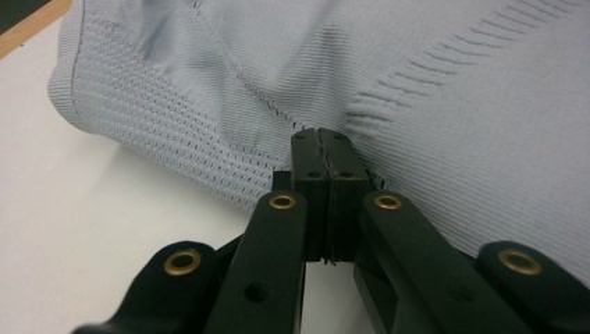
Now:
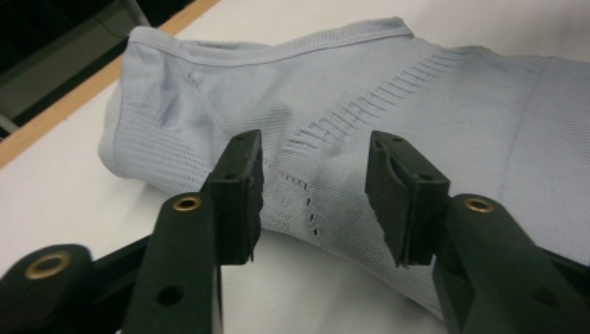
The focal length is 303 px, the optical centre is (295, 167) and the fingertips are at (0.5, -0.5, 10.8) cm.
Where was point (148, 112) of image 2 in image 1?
[123, 36]
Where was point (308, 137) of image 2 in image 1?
[375, 101]
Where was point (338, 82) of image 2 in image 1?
[420, 10]
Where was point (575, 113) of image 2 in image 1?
out of view
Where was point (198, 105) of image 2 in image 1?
[198, 35]
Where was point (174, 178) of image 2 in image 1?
[166, 142]
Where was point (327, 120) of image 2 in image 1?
[403, 73]
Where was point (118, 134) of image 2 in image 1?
[78, 67]
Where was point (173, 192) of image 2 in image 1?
[164, 163]
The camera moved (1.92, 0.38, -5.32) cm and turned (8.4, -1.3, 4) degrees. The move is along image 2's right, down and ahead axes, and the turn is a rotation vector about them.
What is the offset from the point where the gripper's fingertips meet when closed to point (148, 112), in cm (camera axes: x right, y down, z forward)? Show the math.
In image 1: (123, 36)
Lens distortion: small
Without the rotation = (123, 36) rotated by (-8.4, 1.3, -4) degrees = (133, 98)
Disparity in x = 133 - 148 = -15 px
Pixels from centre = 133 - 295 = -162 px
Depth = (focal length * move right - pixels from centre * move ahead) / disparity = (303 * 1.92 - (-162) * (-5.32)) / (-15) = (581.76 - 861.84) / (-15) = -280.08 / (-15) = 18.7 cm
Right of the camera = (x - centre x) * depth / focal length = (148 - 295) * 18.7 / 303 = -9.1 cm
Down from the camera = (y - centre y) * depth / focal length = (112 - 167) * 18.7 / 303 = -3.4 cm
From the fingertips = (right, down, depth) - fingertips = (-9.1, -3.4, 18.7) - (0.5, -0.5, 10.8) = (-9.6, -2.9, 7.9) cm
Would the fingertips close on that exact spot? no
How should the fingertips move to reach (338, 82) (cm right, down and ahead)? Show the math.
In image 1: (420, 10)
Lens distortion: small
Without the rotation = (420, 10) rotated by (-8.4, 1.3, -4) degrees = (411, 54)
Disparity in x = 411 - 338 = 73 px
Pixels from centre = 411 - 295 = 116 px
Depth = (focal length * move right - pixels from centre * move ahead) / disparity = (303 * 1.92 - 116 * (-5.32)) / 73 = (581.76 - (-617.12)) / 73 = 1198.88 / 73 = 16.4 cm
Right of the camera = (x - centre x) * depth / focal length = (338 - 295) * 16.4 / 303 = 2.3 cm
Down from the camera = (y - centre y) * depth / focal length = (82 - 167) * 16.4 / 303 = -4.6 cm
From the fingertips = (right, down, depth) - fingertips = (2.3, -4.6, 16.4) - (0.5, -0.5, 10.8) = (1.8, -4.1, 5.6) cm
Would the fingertips close on that exact spot? no
